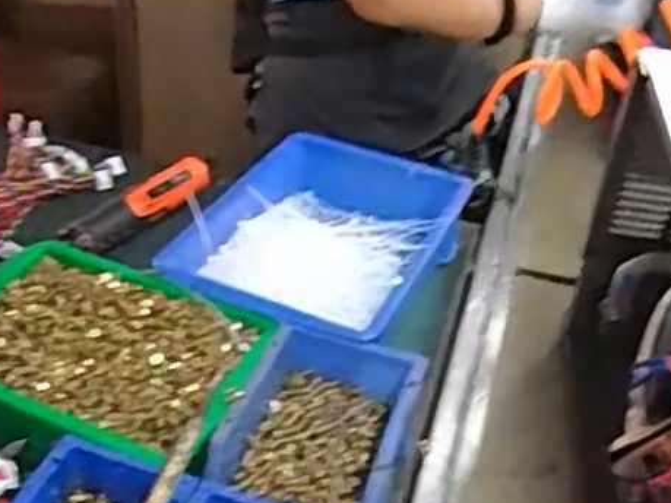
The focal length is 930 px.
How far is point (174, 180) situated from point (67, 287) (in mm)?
238

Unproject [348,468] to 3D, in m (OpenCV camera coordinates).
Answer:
(0.009, 0.158, 0.678)

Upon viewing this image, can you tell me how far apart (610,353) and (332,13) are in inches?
22.40

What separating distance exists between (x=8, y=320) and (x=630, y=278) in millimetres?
534

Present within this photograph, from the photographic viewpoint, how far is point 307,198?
1.011 meters

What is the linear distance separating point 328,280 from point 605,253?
10.19 inches

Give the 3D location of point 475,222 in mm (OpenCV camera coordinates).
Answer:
(157, -33, 1040)

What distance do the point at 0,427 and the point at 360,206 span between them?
46.0 cm

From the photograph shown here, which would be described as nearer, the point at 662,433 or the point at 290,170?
the point at 662,433

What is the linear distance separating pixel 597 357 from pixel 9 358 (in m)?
0.504

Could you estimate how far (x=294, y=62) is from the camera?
1.260 metres

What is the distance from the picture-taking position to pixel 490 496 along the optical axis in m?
0.752

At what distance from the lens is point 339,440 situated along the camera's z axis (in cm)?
69.7

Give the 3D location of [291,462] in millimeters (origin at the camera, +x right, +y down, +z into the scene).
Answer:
(-32, 154, 680)

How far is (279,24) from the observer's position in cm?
123.2

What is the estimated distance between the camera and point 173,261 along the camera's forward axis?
792mm

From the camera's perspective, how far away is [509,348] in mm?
895

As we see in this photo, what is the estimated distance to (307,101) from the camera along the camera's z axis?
130.4 cm

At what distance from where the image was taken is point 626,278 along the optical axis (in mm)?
830

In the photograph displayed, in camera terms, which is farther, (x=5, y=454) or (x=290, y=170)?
(x=290, y=170)
